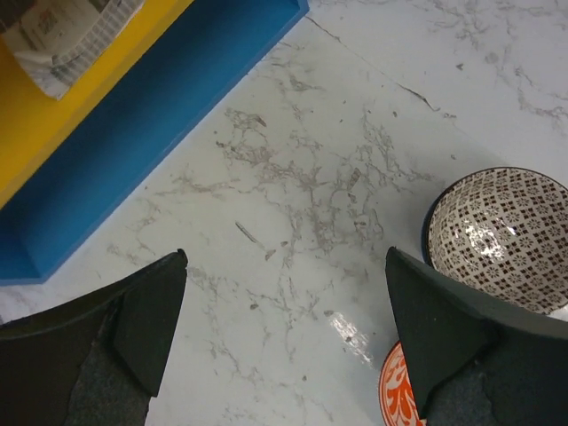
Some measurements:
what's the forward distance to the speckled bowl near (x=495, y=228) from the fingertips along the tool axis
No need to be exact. ~0.08 m
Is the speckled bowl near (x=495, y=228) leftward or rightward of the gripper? right
